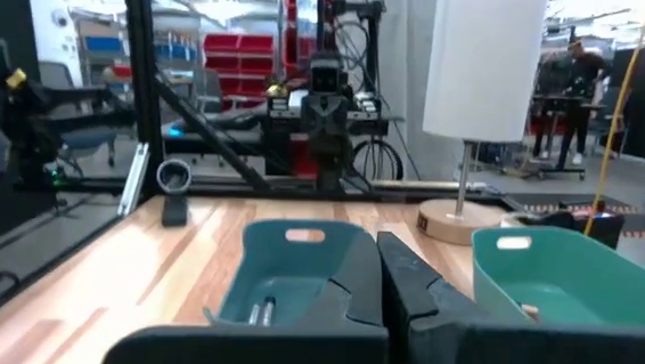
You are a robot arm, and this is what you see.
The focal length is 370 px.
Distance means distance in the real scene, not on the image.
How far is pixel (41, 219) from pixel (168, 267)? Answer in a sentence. Pixel (168, 267) lies at a distance from pixel (41, 219) of about 311 millimetres.
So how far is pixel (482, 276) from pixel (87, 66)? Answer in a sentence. In the real scene, pixel (482, 276) and pixel (87, 66) are separated by 4130 millimetres, point to point.
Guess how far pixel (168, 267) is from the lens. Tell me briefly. Looking through the camera, pixel (168, 267) is about 491 millimetres away.
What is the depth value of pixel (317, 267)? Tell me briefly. The z-distance from the camera to pixel (317, 267) is 457 millimetres.
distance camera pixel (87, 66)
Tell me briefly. Pixel (87, 66) sits 3540 millimetres from the camera.
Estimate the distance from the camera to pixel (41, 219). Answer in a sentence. Seen from the camera, pixel (41, 219) lies at a depth of 632 millimetres.
